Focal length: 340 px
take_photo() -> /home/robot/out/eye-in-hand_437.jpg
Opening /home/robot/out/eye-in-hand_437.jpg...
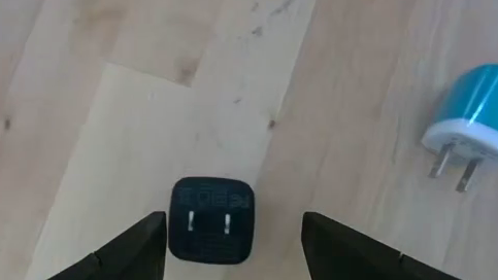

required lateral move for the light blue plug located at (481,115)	right
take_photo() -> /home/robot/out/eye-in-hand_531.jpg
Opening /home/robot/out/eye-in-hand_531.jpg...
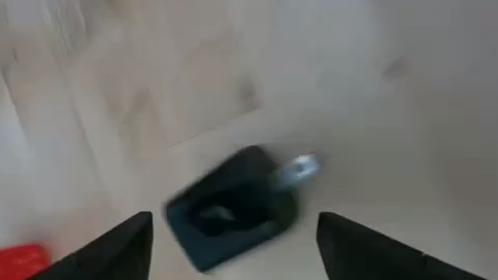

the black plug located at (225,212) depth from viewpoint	11.5cm
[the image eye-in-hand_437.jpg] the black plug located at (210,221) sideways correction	0.7cm left
